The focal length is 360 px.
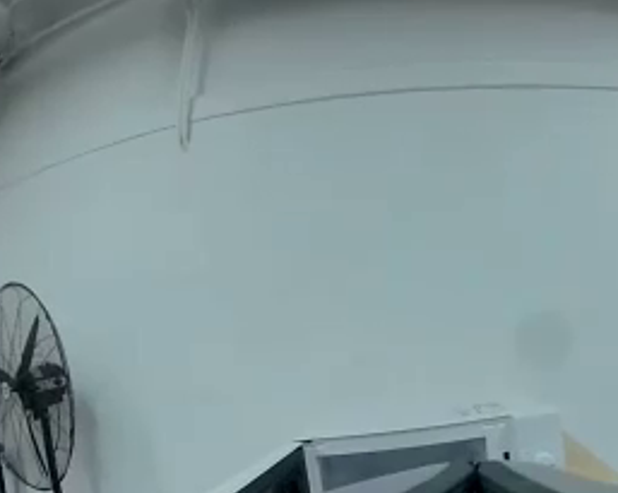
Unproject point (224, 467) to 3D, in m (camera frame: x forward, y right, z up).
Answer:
(1.292, -0.364, -0.796)

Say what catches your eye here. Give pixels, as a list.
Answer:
- microwave (402, 460)

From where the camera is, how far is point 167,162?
1.66 m

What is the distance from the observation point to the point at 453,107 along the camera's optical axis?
1.32 meters

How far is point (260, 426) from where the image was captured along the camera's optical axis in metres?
1.28

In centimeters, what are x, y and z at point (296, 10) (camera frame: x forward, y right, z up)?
(169.1, -12.9, 111.7)

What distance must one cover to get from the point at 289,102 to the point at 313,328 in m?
0.92

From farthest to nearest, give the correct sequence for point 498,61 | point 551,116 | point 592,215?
point 498,61, point 551,116, point 592,215

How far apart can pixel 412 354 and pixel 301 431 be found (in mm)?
477

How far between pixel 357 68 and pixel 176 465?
173.3 centimetres

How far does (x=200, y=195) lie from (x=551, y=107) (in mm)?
1456

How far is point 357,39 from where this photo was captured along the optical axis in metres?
1.54

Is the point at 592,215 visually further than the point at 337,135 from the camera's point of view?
No

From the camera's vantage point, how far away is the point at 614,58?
1.16 meters

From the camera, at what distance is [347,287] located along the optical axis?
1281 mm

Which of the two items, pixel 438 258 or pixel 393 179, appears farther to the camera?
pixel 393 179

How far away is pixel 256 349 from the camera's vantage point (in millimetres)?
1340

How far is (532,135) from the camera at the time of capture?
3.916 feet
